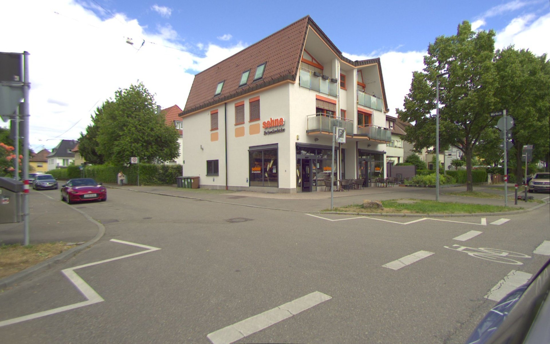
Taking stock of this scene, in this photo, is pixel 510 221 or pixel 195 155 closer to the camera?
pixel 510 221

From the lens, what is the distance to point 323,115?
17.9 meters

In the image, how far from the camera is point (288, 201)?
1357 cm

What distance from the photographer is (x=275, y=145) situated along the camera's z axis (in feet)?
60.0

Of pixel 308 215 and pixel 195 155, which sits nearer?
pixel 308 215

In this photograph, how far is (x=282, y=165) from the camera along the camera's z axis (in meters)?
18.0

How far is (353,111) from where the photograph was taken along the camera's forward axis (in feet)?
74.9

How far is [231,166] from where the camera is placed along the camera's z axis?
72.1 ft

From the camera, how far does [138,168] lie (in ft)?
95.4

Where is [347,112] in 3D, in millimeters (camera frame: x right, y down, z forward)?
(6205, -4392, 23187)

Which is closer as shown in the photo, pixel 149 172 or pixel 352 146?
pixel 352 146

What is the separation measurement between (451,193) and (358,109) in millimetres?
9096

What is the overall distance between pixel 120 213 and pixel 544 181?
1104 inches

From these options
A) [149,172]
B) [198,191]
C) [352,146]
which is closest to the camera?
[198,191]

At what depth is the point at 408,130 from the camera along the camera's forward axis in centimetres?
2212

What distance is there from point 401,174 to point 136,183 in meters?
27.9

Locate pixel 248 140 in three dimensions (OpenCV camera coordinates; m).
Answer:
(-1.62, -1.96, 20.46)

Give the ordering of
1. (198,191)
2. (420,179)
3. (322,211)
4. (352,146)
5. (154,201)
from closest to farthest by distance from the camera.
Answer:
1. (322,211)
2. (154,201)
3. (198,191)
4. (352,146)
5. (420,179)

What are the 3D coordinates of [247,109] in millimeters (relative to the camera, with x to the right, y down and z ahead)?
(-1733, -4118, 20557)

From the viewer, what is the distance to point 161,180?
1201 inches

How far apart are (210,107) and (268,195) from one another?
1139 cm

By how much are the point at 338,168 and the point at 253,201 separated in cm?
934

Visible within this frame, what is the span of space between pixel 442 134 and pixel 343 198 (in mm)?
8321
